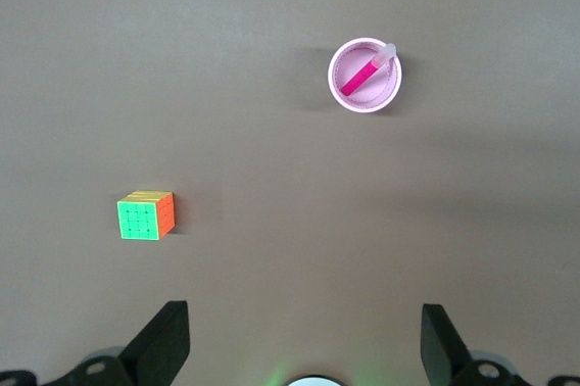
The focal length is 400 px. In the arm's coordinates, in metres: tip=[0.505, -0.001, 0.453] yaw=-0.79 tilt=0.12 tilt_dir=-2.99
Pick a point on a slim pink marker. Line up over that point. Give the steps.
Slim pink marker: at (386, 53)
Going straight down, the gripper lands at: (343, 163)
Gap right in the image ≈ 0.057 m
Gap up in the image ≈ 0.149 m
Image right, in the arm's axes = (cos(yaw), sin(yaw)) = (cos(-0.79), sin(-0.79)) = (0.704, -0.710)
Image up, in the arm's axes = (-sin(yaw), cos(yaw)) = (0.710, 0.704)
Move = gap right × image right + gap up × image up = 0.057 × (0.704, -0.710) + 0.149 × (0.710, 0.704) = (0.146, 0.064) m
New position = tip + move = (0.505, -0.001) + (0.146, 0.064) = (0.651, 0.063) m
Length of the move = √(0.146² + 0.064²) = 0.159 m
Lined up to begin with (within 0.02 m)? 0.159 ≥ 0.02, so no
